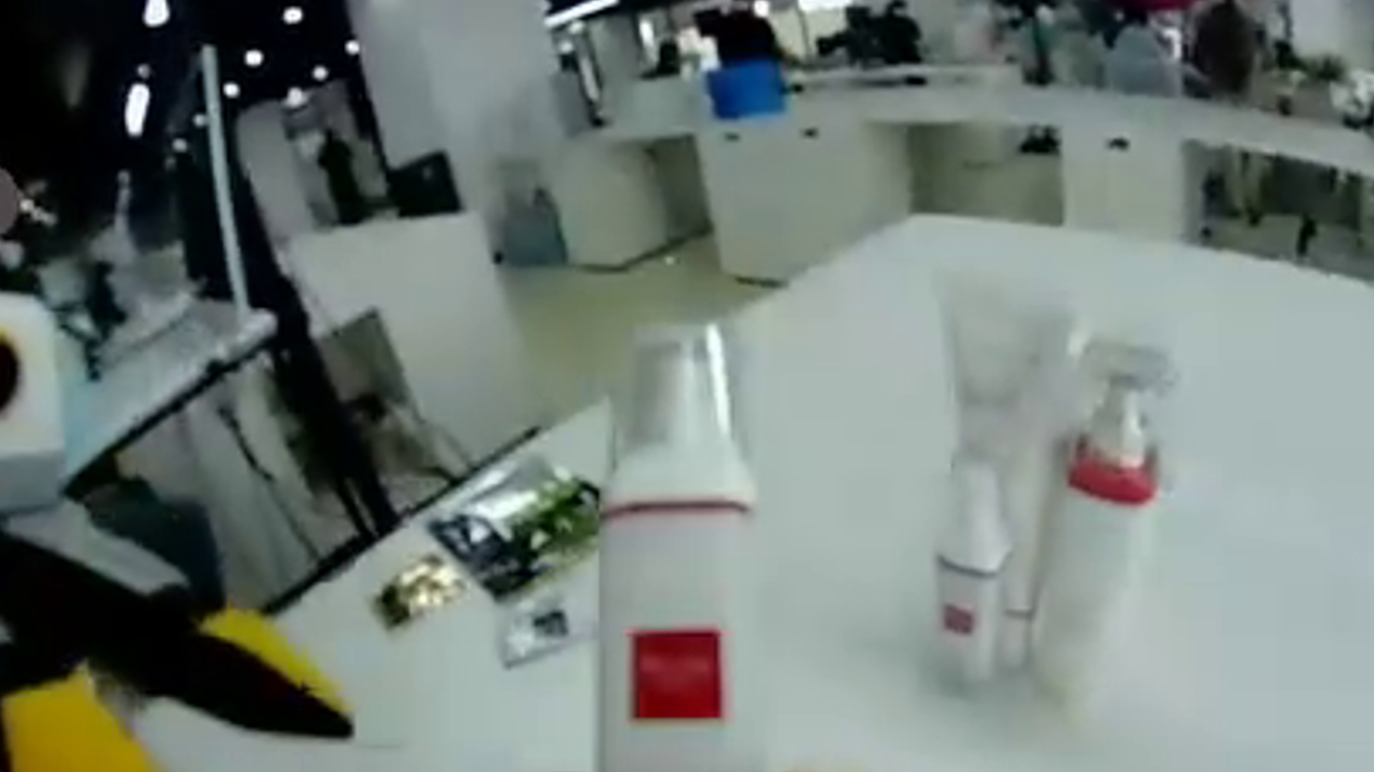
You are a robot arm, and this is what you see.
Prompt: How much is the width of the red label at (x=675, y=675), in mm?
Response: 14 mm

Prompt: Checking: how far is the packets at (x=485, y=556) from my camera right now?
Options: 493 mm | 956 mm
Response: 493 mm

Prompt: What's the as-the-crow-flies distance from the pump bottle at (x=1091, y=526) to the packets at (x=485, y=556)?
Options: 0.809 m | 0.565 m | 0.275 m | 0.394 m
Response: 0.394 m

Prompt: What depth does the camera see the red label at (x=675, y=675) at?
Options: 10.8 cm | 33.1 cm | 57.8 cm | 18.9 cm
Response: 10.8 cm

